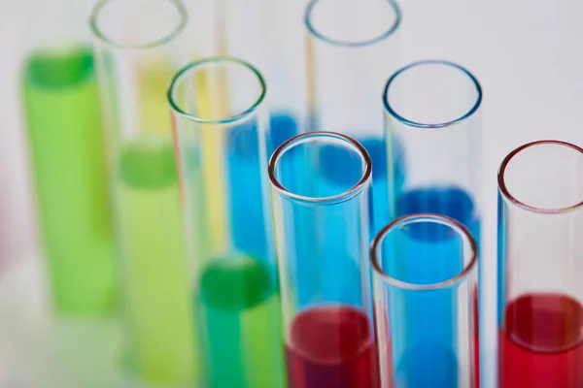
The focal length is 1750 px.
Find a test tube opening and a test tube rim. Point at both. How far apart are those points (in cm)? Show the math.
Test tube opening: at (408, 234), depth ≈ 26.9 cm
Test tube rim: at (428, 286), depth ≈ 25.4 cm
Offset in the image plane ≈ 0.8 cm
Depth offset = 26.9 - 25.4 = 1.5 cm
Straight-line distance = √(offset in the image plane² + depth offset²) = √(0.8² + 1.5²) = 1.7 cm
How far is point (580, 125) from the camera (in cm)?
34.7
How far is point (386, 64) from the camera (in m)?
0.302
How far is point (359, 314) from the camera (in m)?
0.279
